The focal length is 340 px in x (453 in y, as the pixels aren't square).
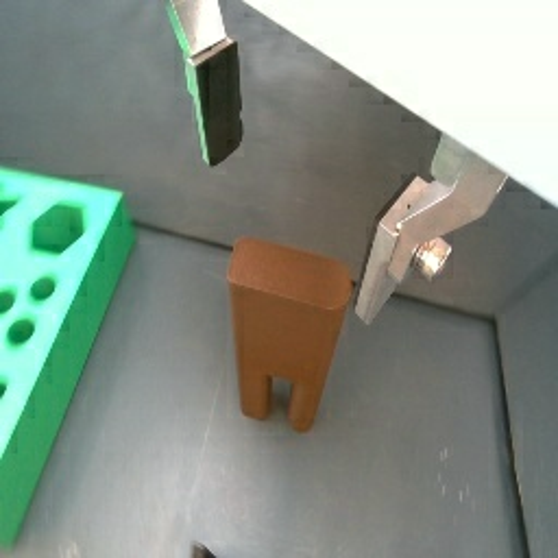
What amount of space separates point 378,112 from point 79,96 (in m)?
0.31

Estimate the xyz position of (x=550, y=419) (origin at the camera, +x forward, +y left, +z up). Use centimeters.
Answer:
(26.7, -22.0, -8.4)

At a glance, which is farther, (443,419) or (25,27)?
(25,27)

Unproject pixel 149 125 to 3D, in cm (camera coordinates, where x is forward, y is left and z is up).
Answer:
(35.5, 12.9, 12.1)

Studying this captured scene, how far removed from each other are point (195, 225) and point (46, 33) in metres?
0.22

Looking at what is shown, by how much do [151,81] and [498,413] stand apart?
407mm

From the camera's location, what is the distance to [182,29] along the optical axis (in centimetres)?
12.8

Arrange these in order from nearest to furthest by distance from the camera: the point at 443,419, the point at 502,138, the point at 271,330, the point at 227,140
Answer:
the point at 502,138, the point at 227,140, the point at 271,330, the point at 443,419

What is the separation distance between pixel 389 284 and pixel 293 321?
0.212 feet

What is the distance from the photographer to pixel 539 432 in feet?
0.88

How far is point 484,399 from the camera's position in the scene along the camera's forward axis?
0.30m

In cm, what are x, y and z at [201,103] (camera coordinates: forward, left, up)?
(14.4, 3.0, 5.6)

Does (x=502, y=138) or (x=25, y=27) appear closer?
(x=502, y=138)

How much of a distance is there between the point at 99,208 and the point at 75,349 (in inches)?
4.08

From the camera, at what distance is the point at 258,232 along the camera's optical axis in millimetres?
355

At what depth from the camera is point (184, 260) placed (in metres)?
0.36

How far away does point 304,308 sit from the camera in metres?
0.17

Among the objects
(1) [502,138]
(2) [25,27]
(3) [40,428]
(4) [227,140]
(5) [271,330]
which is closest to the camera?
(1) [502,138]

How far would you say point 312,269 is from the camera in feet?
0.57

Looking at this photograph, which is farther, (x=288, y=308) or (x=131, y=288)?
(x=131, y=288)

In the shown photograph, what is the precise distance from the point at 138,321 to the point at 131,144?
5.67 inches

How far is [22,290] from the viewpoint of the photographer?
0.928 ft

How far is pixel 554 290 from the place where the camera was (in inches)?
11.97
